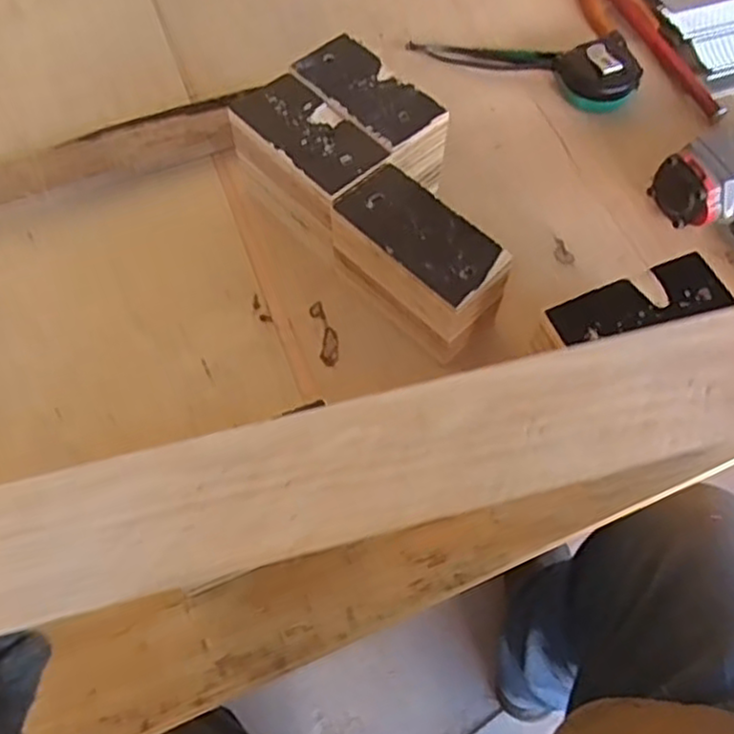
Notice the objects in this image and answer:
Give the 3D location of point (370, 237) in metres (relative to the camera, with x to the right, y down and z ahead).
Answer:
(0.002, -0.088, 0.480)

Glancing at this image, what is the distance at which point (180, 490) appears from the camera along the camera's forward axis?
30.3 centimetres

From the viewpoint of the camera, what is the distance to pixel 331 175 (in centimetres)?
50.0

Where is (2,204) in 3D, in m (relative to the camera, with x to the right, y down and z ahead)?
(-0.298, -0.133, 0.581)

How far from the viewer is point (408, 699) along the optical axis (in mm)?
954

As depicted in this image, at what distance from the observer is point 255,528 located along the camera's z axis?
30.1cm

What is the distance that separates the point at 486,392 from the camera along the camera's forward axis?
0.327 meters

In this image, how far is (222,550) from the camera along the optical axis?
0.972 feet

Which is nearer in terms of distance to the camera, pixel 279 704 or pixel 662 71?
pixel 662 71

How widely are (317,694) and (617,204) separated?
2.483ft

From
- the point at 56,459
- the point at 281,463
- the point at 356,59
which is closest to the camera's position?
the point at 281,463

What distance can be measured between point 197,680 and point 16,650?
0.136 meters

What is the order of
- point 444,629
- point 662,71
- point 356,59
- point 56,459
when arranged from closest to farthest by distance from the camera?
point 56,459
point 356,59
point 662,71
point 444,629

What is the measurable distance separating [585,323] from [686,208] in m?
0.195

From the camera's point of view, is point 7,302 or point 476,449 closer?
point 476,449

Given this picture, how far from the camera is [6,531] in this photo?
0.972 feet

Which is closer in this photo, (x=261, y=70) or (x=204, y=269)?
(x=204, y=269)

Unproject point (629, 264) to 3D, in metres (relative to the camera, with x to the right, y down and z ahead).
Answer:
(0.213, -0.083, 0.576)

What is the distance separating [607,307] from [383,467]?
21.8 centimetres

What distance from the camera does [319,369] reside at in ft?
1.750

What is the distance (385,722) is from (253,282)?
0.668m

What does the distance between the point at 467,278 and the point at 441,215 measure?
5.4 centimetres

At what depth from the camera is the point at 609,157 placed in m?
0.624
